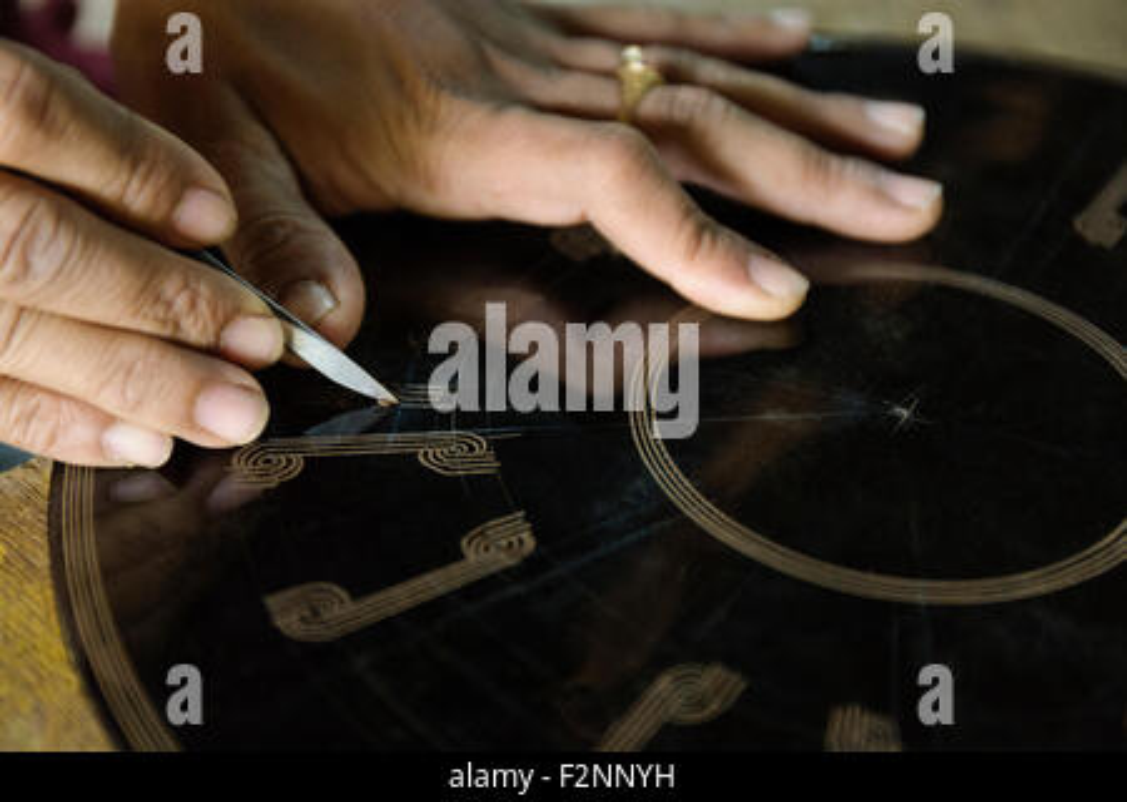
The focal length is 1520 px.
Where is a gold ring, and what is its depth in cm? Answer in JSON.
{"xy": [634, 81], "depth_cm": 39.2}
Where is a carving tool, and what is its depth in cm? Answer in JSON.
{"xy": [309, 342], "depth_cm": 31.3}
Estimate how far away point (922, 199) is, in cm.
36.4
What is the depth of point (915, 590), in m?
0.29
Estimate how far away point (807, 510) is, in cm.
30.1
